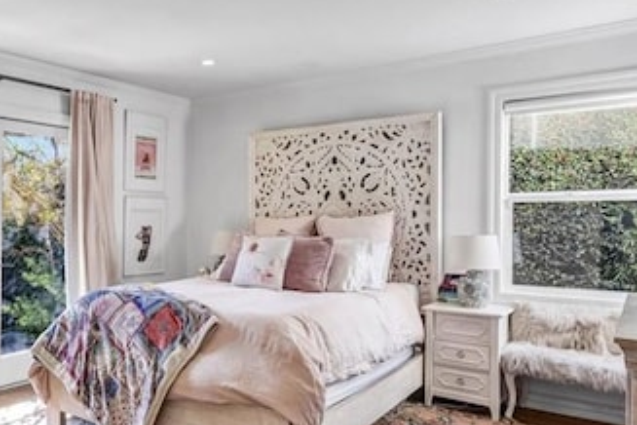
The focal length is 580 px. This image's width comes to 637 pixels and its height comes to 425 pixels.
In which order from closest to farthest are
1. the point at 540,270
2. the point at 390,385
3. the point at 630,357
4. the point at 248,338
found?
the point at 630,357 < the point at 248,338 < the point at 390,385 < the point at 540,270

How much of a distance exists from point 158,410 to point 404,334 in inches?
64.8

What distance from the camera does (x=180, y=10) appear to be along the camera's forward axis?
3075mm

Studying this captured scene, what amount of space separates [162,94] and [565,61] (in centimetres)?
323

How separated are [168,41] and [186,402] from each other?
2.24 m

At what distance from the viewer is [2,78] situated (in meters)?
3.77

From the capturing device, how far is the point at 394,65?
14.7 ft

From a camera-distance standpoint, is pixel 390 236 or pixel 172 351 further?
pixel 390 236

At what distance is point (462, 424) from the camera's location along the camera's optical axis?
367 centimetres

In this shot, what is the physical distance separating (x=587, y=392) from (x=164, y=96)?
3.95m

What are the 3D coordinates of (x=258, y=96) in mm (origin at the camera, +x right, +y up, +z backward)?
(-564, 1047, -5153)

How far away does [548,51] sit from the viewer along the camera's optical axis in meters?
4.04

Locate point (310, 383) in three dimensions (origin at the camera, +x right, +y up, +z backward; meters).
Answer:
(-0.05, -0.71, -2.49)

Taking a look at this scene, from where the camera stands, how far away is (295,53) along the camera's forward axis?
407cm

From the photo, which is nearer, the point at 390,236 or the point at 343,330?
the point at 343,330

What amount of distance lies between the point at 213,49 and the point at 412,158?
1.65 meters

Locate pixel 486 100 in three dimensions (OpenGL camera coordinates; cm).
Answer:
(112, 78, -422)

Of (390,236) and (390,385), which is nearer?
(390,385)

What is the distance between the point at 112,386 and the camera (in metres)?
2.81

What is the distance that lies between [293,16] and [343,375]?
1966 millimetres

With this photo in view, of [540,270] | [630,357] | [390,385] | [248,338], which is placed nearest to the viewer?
[630,357]

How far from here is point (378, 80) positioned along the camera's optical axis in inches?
182

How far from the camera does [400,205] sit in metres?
4.45
